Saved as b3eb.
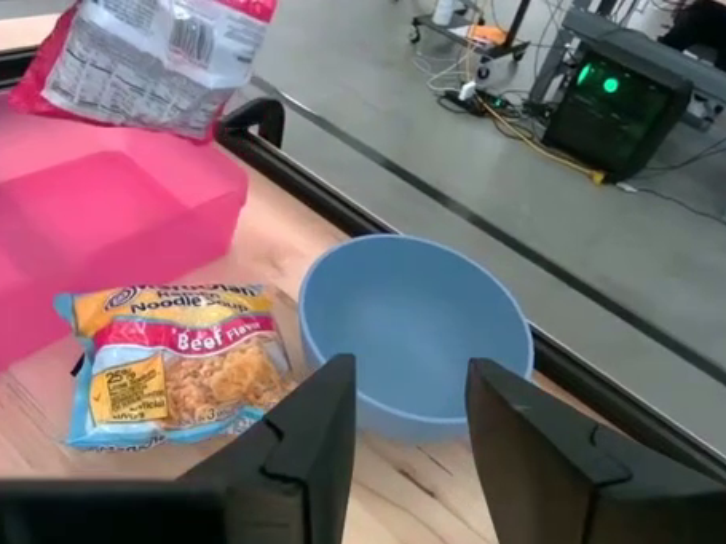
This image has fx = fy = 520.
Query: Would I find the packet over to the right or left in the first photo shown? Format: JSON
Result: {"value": "left"}
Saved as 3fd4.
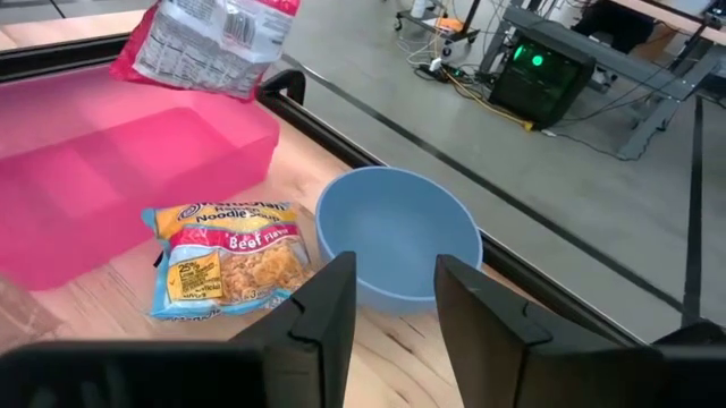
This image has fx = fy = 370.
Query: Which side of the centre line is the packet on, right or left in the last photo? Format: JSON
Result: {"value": "left"}
